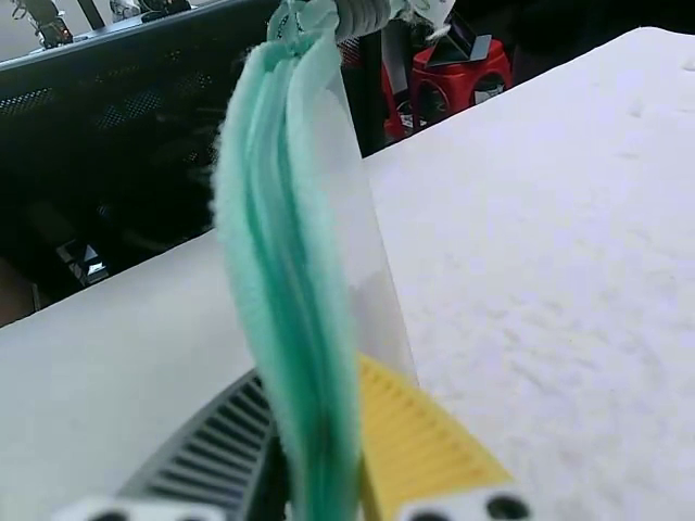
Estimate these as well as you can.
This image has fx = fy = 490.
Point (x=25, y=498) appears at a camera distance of 308 mm.
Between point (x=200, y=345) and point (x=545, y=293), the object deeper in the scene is point (x=200, y=345).
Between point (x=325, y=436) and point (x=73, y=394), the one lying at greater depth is point (x=73, y=394).
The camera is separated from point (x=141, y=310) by 427 mm.
